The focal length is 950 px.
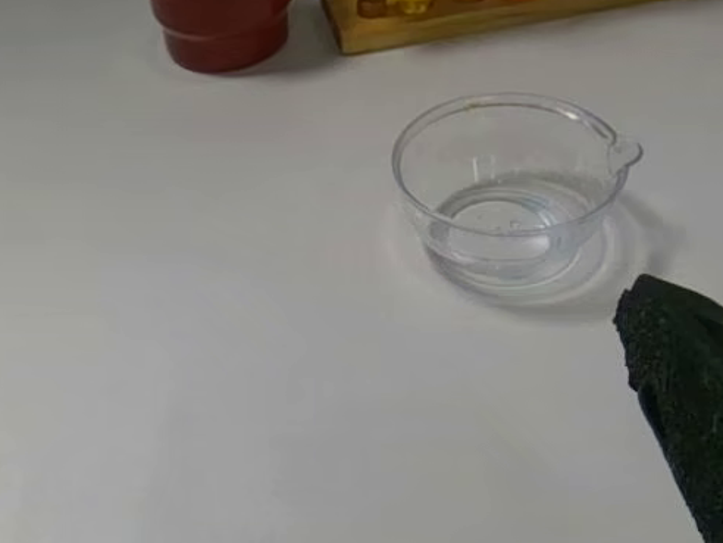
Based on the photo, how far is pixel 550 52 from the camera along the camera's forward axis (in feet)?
1.65

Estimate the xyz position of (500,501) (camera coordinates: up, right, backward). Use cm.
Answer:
(-7.5, 4.4, -31.9)

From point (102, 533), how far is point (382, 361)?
0.12 m

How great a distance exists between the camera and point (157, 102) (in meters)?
0.49

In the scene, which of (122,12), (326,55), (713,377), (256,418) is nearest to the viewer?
(713,377)

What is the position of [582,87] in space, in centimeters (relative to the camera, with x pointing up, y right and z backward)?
(8.6, 10.1, -48.0)

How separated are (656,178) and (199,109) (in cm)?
21.7

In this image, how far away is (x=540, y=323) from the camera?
0.38 meters

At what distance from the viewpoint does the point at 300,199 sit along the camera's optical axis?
1.419 ft

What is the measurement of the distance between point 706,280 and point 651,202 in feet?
0.16

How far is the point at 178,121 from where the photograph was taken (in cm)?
47.9

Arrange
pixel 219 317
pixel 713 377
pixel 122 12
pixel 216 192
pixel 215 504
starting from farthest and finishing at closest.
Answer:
1. pixel 122 12
2. pixel 216 192
3. pixel 219 317
4. pixel 215 504
5. pixel 713 377

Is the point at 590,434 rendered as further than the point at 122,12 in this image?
No

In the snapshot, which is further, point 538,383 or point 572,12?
point 572,12

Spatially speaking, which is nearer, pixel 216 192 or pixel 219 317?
pixel 219 317

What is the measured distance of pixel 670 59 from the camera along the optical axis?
493 mm

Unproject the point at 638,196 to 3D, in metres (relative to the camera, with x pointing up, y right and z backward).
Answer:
(0.030, 0.112, -0.425)

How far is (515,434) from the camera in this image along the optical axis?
339mm

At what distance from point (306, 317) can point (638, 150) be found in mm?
149

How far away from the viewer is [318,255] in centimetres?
40.7

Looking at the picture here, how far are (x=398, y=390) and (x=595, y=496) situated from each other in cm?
7.6

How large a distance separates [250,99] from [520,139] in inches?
5.34

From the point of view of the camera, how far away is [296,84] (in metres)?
0.49
